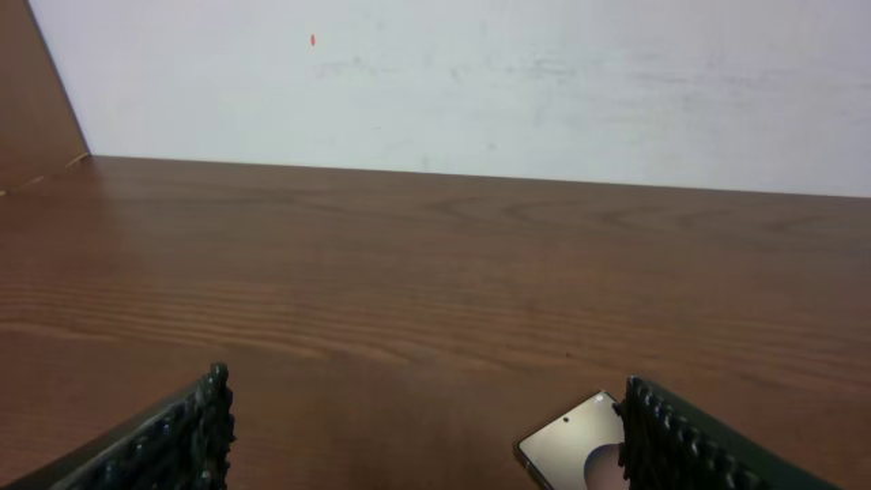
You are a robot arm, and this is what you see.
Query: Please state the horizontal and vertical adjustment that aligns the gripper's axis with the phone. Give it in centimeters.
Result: 7.5 to the right, then 14.9 down
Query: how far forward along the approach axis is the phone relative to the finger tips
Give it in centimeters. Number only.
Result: 10.5
